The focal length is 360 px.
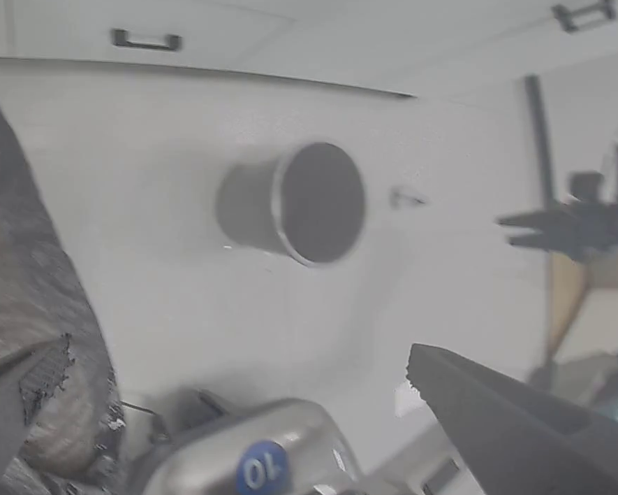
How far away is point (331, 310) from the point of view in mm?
996

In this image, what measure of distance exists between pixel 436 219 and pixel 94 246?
1.15 m

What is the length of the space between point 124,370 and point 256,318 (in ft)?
1.02

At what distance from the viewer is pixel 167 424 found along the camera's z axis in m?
0.70

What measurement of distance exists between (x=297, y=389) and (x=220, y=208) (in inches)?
20.21

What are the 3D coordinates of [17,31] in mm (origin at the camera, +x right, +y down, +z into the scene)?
(-368, -266, 312)

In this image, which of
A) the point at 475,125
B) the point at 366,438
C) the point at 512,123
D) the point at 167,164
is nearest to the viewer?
the point at 167,164

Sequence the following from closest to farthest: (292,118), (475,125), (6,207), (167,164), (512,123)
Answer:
(6,207)
(167,164)
(292,118)
(475,125)
(512,123)

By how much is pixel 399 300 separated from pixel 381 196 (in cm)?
34.1

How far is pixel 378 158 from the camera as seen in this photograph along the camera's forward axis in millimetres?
1103

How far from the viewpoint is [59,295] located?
0.22 m

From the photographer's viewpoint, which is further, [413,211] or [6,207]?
[413,211]

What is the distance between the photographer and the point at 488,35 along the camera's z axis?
58.5cm

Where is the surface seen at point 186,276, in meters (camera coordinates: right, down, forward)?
(-0.245, 0.064, 0.714)

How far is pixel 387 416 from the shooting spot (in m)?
1.22

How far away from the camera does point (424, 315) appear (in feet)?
4.32

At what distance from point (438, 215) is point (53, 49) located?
4.260ft

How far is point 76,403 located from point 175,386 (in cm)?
52.5

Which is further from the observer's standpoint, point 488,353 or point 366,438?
point 488,353

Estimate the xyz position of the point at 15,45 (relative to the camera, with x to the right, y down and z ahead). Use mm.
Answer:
(-406, -269, 346)

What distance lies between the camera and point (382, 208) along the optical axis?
1119 millimetres

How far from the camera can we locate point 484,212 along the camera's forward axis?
5.402 ft

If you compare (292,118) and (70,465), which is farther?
(292,118)
